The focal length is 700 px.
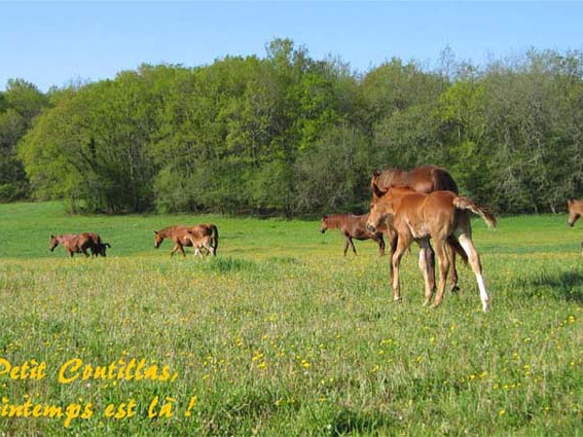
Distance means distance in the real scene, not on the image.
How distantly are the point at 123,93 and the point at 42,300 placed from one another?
6272cm

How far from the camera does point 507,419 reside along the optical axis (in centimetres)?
522

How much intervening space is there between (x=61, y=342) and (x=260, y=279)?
6.42m

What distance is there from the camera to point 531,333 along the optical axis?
26.1 ft

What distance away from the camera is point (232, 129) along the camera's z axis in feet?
211

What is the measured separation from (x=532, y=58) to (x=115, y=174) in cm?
4201

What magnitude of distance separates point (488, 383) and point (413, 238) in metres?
5.16

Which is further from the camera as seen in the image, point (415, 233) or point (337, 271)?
point (337, 271)

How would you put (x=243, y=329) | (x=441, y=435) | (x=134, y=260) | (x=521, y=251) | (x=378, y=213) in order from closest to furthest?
(x=441, y=435) → (x=243, y=329) → (x=378, y=213) → (x=134, y=260) → (x=521, y=251)

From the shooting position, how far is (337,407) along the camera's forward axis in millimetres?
5354

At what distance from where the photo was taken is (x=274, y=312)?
9728 mm

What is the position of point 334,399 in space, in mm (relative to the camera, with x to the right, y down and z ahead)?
(342, 1431, 5561)

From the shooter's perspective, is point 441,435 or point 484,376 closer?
point 441,435

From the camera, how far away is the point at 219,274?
14.7 m

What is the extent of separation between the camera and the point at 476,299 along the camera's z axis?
10.7 meters

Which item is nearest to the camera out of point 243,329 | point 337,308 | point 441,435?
point 441,435

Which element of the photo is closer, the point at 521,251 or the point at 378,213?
the point at 378,213

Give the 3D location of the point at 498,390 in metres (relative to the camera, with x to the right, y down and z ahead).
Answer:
(1.70, 1.41, 5.77)

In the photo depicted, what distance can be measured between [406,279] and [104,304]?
5.86 m

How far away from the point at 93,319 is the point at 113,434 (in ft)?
13.8

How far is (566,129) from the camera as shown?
6079 cm

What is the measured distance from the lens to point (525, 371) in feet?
20.6

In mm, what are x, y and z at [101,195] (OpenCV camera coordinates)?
(-18935, -2252, 70070)
